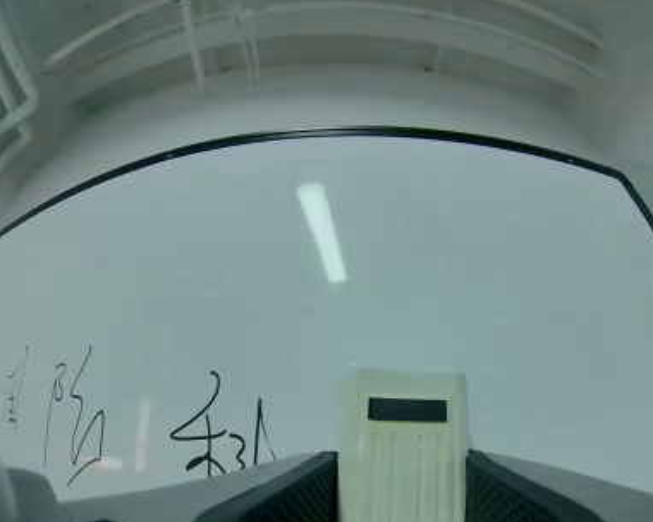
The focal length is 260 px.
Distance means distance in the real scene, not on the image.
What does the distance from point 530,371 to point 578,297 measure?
75 millimetres

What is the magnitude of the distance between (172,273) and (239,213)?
0.212 ft

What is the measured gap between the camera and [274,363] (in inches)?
5.24

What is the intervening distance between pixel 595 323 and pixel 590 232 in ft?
0.32

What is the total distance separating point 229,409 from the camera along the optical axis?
4.81 inches

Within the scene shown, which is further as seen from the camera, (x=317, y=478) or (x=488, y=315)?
(x=488, y=315)

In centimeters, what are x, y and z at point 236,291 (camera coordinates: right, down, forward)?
(-5.6, 1.7, 16.5)

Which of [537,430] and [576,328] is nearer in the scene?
[537,430]

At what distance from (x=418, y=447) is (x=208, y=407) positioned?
0.11 m

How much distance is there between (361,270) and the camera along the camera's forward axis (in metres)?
0.16

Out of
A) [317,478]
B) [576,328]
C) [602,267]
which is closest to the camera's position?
[317,478]

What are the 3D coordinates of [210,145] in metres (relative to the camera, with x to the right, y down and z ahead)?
(-0.129, -0.127, 0.289)

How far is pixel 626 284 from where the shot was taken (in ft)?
0.40

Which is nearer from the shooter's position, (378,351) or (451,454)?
(451,454)

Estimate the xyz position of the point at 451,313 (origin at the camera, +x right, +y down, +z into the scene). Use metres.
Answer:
(0.070, 0.028, 0.133)

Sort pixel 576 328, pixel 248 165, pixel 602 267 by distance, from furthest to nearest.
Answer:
pixel 248 165
pixel 602 267
pixel 576 328

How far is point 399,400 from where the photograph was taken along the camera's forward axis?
85 millimetres

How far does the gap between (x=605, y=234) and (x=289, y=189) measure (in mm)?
282

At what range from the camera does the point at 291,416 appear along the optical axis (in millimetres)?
115

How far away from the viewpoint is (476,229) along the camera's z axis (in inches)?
6.63

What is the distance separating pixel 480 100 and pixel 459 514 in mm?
1893

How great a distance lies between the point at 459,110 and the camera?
3.941 ft

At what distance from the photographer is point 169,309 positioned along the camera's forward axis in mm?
167
